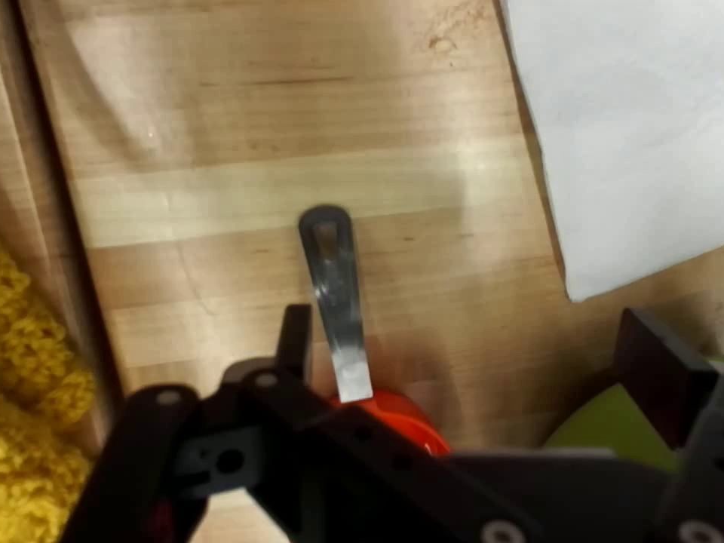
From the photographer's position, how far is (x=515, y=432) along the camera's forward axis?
26.6 centimetres

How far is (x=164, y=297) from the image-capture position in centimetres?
21.8

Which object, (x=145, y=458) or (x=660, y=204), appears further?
(x=660, y=204)

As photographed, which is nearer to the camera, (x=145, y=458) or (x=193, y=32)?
(x=145, y=458)

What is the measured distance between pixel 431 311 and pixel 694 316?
0.128 m

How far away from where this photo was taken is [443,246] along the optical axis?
0.229 m

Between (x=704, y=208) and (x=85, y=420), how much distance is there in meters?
0.274

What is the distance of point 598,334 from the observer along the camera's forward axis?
25.3 cm

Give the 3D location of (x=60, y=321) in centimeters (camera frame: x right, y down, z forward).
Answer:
(-11.4, 1.9, 21.1)

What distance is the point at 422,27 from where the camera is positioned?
0.201 metres

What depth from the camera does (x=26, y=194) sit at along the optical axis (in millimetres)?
199

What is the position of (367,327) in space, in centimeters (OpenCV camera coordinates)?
(0.2, 2.4, 23.6)

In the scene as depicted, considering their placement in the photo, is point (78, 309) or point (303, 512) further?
point (78, 309)

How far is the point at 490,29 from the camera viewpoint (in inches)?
8.04

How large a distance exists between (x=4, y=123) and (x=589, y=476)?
207mm

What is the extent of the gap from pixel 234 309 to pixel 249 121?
0.074m

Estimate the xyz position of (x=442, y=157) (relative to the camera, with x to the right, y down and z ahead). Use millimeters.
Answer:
(32, -45, 217)

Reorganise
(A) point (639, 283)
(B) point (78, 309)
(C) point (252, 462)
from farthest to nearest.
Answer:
(A) point (639, 283), (B) point (78, 309), (C) point (252, 462)

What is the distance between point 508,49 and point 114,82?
0.468ft

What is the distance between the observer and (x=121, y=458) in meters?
0.092

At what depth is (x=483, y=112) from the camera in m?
0.214

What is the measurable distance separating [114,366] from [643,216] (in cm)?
23.2

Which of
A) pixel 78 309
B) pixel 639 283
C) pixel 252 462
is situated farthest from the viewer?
pixel 639 283
